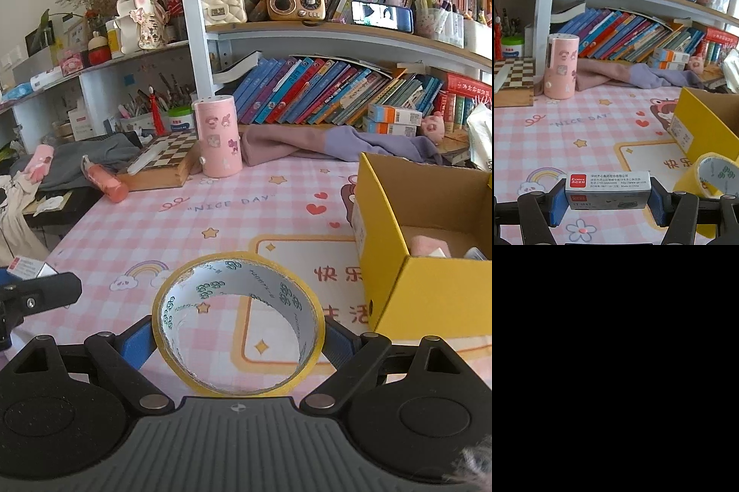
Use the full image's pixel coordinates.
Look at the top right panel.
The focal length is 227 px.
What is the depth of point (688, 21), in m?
0.870
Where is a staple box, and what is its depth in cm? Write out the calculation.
Position in the image: (608, 190)
Edge pixels: (565, 191), (650, 189)
Size in pixels = sqrt((650 - 565)^2 + (191 - 189)^2) = 85 px
True size ≈ 4.4 cm
Depth = focal length * true size / size in pixels = 227 * 4.4 / 85 = 11.8 cm
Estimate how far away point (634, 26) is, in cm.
77.5
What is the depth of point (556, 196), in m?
0.103
